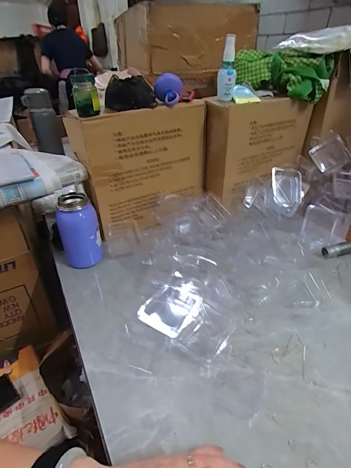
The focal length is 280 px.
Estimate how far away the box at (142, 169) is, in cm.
66.3
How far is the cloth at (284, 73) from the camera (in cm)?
65.4
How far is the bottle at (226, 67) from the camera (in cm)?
58.9
